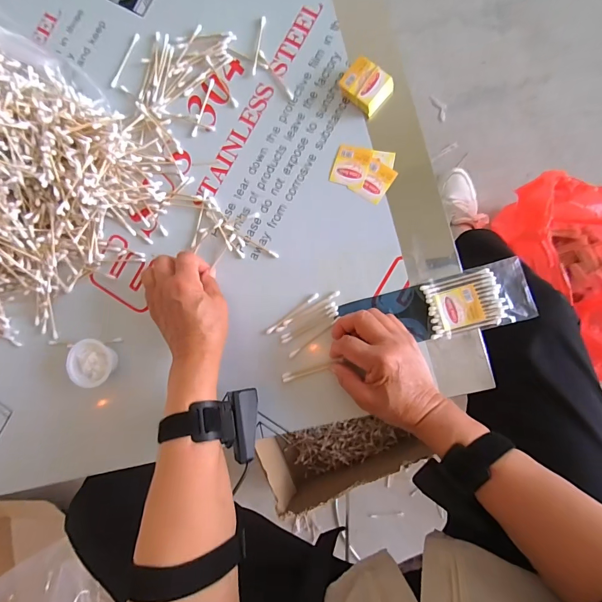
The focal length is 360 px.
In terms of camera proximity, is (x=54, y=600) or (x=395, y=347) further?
(x=54, y=600)

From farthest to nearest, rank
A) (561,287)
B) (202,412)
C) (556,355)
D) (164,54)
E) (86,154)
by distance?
1. (561,287)
2. (164,54)
3. (86,154)
4. (556,355)
5. (202,412)

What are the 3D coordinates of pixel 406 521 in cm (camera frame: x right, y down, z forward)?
(22.6, 47.3, 77.7)

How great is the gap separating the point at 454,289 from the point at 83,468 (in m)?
0.545

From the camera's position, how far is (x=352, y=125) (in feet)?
1.368

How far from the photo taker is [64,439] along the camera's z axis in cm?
49.4

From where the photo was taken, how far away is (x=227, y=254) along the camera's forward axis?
42.5 cm

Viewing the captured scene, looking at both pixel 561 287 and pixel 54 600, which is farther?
pixel 54 600

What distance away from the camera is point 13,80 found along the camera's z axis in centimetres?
38.3

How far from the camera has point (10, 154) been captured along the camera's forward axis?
0.387 metres

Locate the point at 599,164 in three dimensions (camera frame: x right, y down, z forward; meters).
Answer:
(0.653, -0.299, 0.791)

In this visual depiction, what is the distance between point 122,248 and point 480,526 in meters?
0.478

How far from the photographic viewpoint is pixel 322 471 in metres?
0.816

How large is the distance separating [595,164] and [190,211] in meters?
0.877

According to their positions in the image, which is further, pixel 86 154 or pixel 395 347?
pixel 86 154

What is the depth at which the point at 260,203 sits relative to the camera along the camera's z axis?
1.402 feet

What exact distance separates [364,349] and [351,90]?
0.932 ft

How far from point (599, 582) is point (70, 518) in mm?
494

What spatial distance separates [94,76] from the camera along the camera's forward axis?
457 mm

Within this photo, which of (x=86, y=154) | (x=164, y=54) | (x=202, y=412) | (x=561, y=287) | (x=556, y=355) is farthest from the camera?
(x=561, y=287)

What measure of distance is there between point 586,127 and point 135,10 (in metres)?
0.911

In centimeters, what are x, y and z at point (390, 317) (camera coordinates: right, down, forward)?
(9.5, 1.8, 38.2)

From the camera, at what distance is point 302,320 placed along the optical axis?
411 mm
